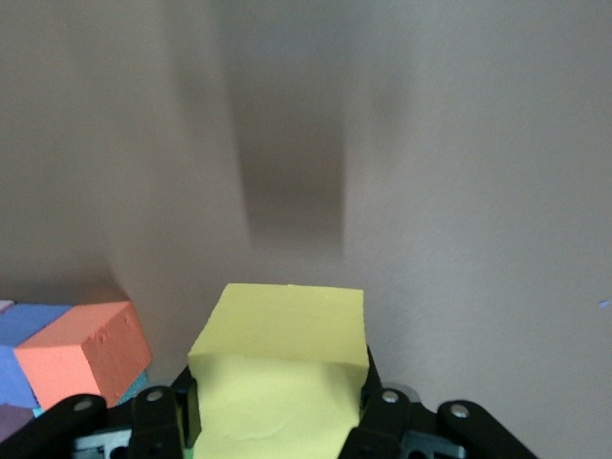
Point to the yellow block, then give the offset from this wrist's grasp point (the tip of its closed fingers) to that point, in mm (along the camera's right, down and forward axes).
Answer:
(288, 373), offset (3, -16, -42)

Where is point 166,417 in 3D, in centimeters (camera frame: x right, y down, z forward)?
(-3.8, 5.0, 9.9)

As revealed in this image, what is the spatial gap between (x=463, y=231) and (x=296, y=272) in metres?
0.12

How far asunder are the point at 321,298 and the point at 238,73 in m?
0.16

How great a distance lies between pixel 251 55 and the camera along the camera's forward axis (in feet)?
0.76

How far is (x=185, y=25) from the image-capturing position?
23.2cm

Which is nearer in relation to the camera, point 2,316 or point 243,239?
point 243,239

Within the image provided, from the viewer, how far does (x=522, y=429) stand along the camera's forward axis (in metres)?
0.29

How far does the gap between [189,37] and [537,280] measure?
0.28 m

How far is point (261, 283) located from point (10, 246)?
0.729 feet

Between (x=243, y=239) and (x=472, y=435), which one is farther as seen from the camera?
(x=243, y=239)

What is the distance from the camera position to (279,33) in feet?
0.73

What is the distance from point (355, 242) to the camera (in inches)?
10.22

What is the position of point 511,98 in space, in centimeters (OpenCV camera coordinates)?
(11.8, -7.9, 21.4)

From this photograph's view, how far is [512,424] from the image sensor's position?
0.29 m

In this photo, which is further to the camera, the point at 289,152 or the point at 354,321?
the point at 289,152

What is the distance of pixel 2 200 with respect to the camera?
300 millimetres

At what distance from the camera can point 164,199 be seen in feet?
0.90

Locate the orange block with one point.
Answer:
(85, 348)
